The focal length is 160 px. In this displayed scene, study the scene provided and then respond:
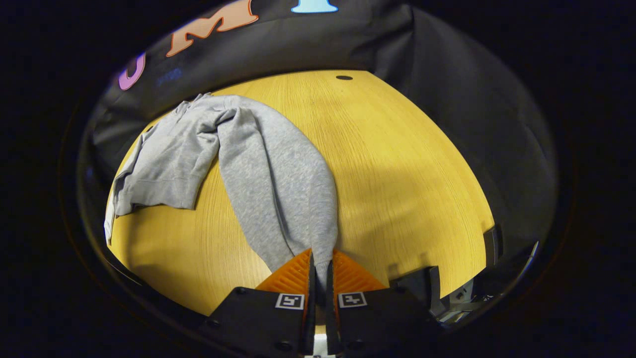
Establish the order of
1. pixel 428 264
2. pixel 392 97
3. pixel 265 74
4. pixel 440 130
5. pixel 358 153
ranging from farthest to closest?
pixel 265 74, pixel 392 97, pixel 440 130, pixel 358 153, pixel 428 264

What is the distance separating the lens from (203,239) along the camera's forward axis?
159 mm

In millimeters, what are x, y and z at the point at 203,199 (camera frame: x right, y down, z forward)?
(-168, 27, 191)

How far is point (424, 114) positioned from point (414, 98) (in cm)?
40.3

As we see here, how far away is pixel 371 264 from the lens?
14.4 cm

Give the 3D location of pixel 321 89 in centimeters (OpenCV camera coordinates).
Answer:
(0.8, -28.6, 36.1)

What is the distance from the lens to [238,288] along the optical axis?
61mm

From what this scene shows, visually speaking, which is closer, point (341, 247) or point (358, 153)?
point (341, 247)

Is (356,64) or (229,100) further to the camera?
(356,64)

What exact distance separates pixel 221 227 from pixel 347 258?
0.157m

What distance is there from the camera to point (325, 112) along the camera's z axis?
0.958ft

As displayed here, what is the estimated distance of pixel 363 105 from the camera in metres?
0.310

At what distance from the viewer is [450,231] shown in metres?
0.152

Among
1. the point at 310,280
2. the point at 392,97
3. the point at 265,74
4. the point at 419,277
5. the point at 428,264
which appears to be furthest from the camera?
the point at 265,74

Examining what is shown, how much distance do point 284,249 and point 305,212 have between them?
0.159 feet

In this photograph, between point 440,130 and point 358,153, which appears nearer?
point 358,153

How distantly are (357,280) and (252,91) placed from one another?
541 mm

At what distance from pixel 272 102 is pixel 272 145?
0.666ft

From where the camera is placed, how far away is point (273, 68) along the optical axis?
440mm

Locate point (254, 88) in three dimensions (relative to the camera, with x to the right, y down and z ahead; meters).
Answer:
(-0.207, -0.347, 0.399)

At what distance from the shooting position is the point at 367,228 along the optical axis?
0.548 ft

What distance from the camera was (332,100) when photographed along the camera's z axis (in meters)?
0.322
